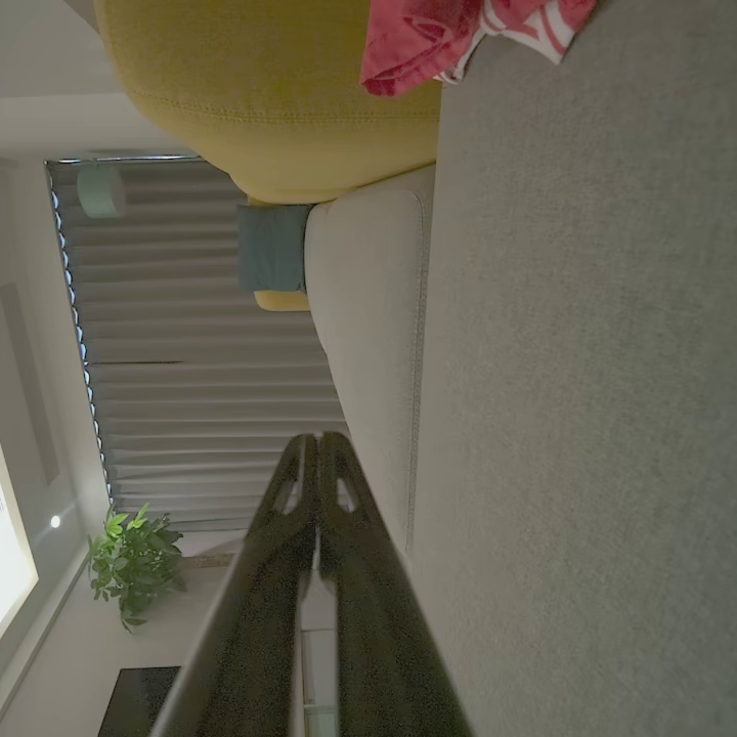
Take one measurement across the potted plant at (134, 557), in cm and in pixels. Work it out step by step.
Physical span ≈ 72.3 cm
Opposite edges: (131, 519), (140, 623)
Span in the image = √((140 - 131)² + (623 - 519)²) = 104 px
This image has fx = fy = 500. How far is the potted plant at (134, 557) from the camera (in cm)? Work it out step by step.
Depth = focal length × physical span / span in the image = 500 × 72.3 / 104 = 347.6 cm
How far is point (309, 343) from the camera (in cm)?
392.8
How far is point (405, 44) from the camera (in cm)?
24.6
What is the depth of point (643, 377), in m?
0.158
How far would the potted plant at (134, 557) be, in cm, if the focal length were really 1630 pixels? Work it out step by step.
Depth = focal length × physical span / span in the image = 1630 × 72.3 / 104 = 1133.2 cm
